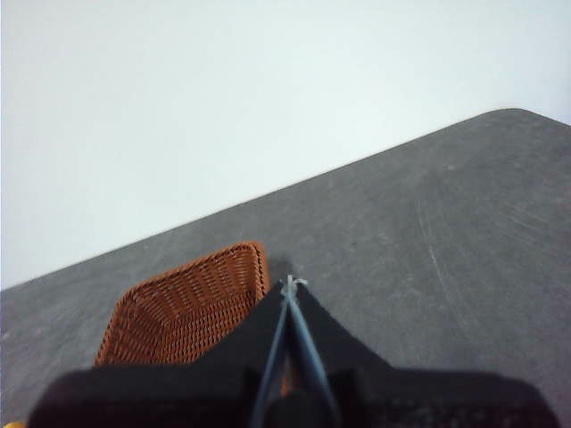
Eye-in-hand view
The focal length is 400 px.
The surface at column 250, row 173: how much farther than the surface at column 151, row 45 (cm)? A rough figure will do. Answer in JSON. -> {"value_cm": 12}
Checking: how far is the surface at column 293, row 79 from my camera right now (cm)? A rough figure will do. Answer in JSON. -> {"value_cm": 71}
The surface at column 286, row 52 is how far from the camera (cm)? A rough figure will do. Answer in JSON. -> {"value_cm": 69}
does the camera sit more than 200 cm from the surface at column 86, row 275
Answer in JSON. -> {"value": false}
depth from camera for the surface at column 18, row 83
[cm] A rough figure will do. Answer in JSON. -> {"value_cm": 68}
Say the depth of the surface at column 106, row 15. [cm] A rough figure will do. Answer in JSON. -> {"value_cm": 64}
